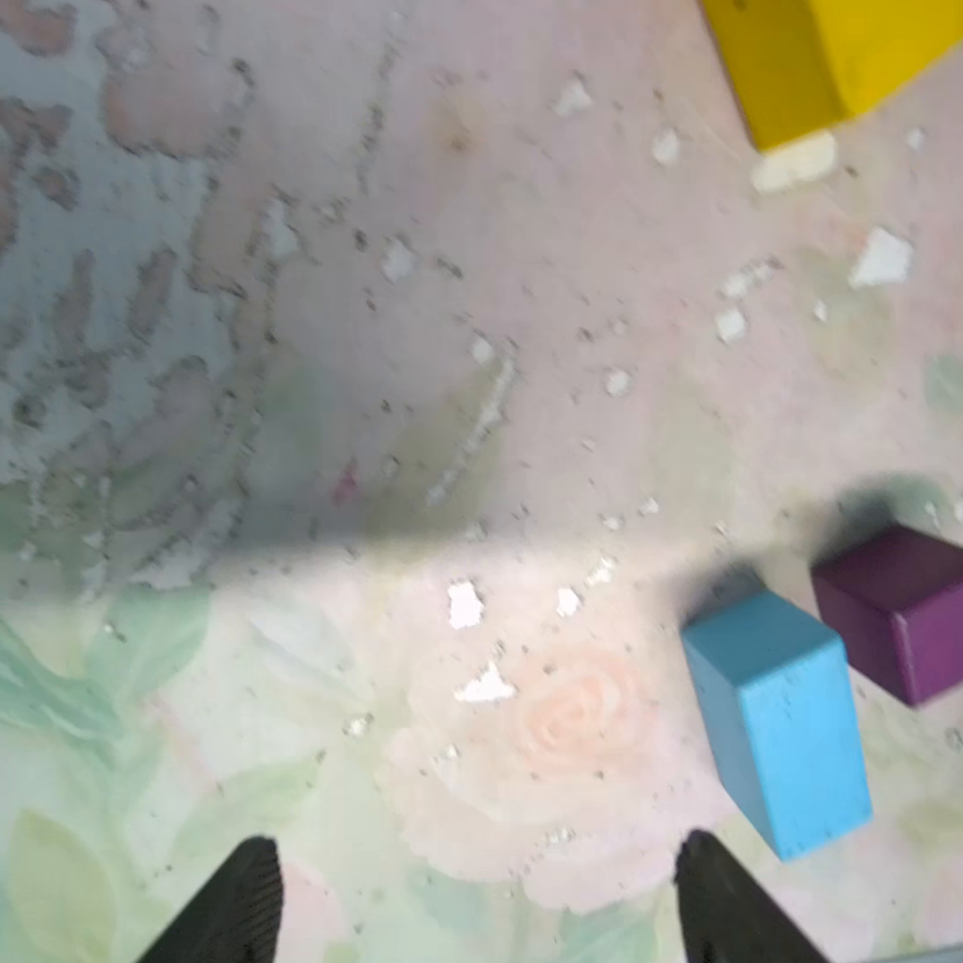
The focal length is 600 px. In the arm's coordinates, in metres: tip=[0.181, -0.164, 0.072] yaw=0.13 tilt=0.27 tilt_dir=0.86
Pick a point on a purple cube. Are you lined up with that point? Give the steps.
Purple cube: at (908, 608)
Where the gripper would land: (432, 630)
Offset right in the image ≈ 0.113 m
Offset up in the image ≈ 0.007 m
Image right, in the arm's axes = (cos(yaw), sin(yaw)) = (cos(0.13), sin(0.13)) = (0.992, 0.130)
Image up, in the arm's axes = (-sin(yaw), cos(yaw)) = (-0.130, 0.992)
Move = offset right × image right + offset up × image up = 0.113 × (0.992, 0.130) + 0.007 × (-0.130, 0.992) = (0.111, 0.022) m
Goal = tip + move = (0.181, -0.164) + (0.111, 0.022) = (0.292, -0.142) m
Distance to move = √(0.111² + 0.022²) = 0.113 m
Lined up (within 0.02 m)? 0.113 ≥ 0.02, so no
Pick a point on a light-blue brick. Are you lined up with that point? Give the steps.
Light-blue brick: at (779, 724)
Where the gripper would land: (432, 630)
Offset right in the image ≈ 0.080 m
Offset up in the image ≈ -0.018 m
Image right, in the arm's axes = (cos(yaw), sin(yaw)) = (cos(0.13), sin(0.13)) = (0.992, 0.130)
Image up, in the arm's axes = (-sin(yaw), cos(yaw)) = (-0.130, 0.992)
Move = offset right × image right + offset up × image up = 0.080 × (0.992, 0.130) + (-0.018) × (-0.130, 0.992) = (0.082, -0.007) m
Goal = tip + move = (0.181, -0.164) + (0.082, -0.007) = (0.263, -0.171) m
Distance to move = √(0.082² + (-0.007)²) = 0.082 m
Lined up (within 0.02 m)? 0.082 ≥ 0.02, so no
